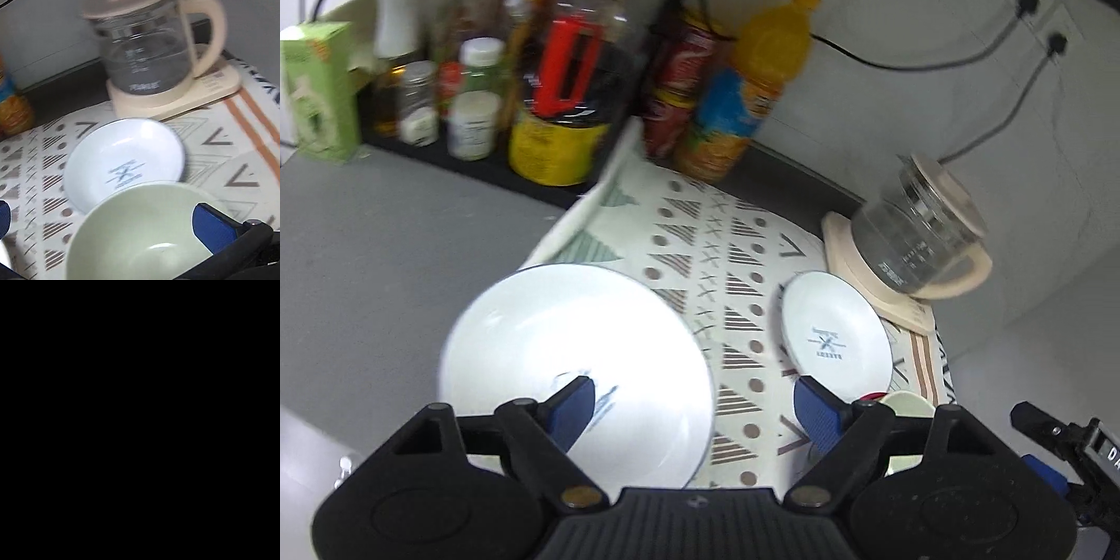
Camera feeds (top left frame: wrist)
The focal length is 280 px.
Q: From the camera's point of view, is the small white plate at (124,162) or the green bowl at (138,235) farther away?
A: the small white plate
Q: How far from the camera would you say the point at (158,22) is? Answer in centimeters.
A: approximately 35.2 centimeters
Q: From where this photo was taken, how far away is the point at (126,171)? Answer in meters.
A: approximately 0.398 meters
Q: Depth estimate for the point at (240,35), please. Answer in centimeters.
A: approximately 61.7 centimeters
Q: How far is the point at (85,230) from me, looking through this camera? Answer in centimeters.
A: approximately 24.5 centimeters
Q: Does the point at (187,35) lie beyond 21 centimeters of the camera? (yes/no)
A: yes
